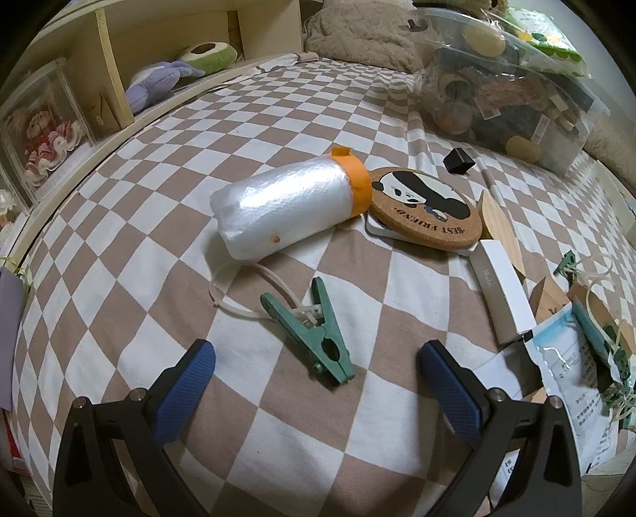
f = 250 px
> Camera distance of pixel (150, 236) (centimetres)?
Maybe 14.3 centimetres.
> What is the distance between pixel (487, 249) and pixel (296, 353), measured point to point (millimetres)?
Roughly 129 millimetres in a straight line.
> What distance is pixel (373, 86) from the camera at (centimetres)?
38.7 centimetres, roughly.
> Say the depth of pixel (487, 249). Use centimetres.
12.5 centimetres or so.
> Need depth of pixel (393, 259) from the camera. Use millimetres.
The depth is 140 millimetres.
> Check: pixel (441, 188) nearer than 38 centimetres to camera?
yes
